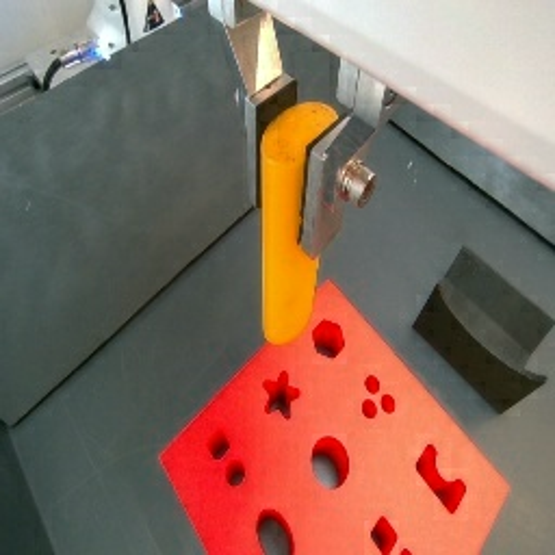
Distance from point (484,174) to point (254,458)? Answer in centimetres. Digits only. 48.1
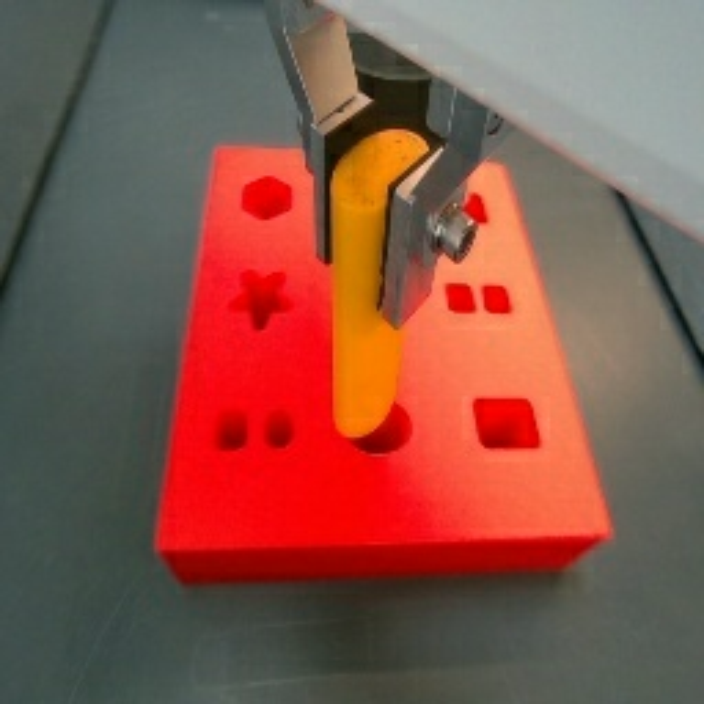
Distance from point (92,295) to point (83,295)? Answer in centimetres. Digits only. 0.6
